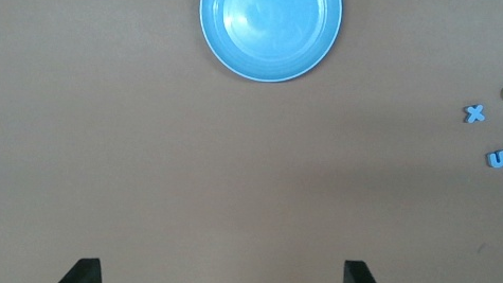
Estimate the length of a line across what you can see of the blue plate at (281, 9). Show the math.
Real size ≈ 19.9 cm
Endpoints: (200, 9), (341, 9)
Size in the image = 341 - 200 = 141 px
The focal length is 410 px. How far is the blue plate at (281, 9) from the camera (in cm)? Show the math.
Depth = focal length · real size / size in the image = 410 · 19.9 / 141 = 57.9 cm
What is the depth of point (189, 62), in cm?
61.6
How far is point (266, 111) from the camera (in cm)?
62.2
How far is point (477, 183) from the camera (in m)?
0.627
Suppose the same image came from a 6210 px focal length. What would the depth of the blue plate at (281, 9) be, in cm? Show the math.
Depth = focal length · real size / size in the image = 6210 · 19.9 / 141 = 876.4 cm
